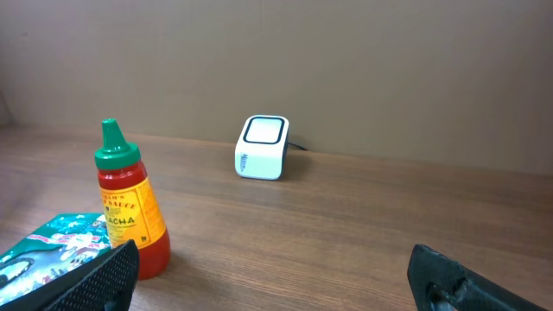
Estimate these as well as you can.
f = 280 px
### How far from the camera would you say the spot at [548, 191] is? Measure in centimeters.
48.2 cm

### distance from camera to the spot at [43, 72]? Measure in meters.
0.763 m

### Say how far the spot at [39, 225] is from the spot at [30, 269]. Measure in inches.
5.0 in

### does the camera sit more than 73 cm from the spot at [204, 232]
No

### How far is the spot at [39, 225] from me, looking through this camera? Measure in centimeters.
40.9 cm

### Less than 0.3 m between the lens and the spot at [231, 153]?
No

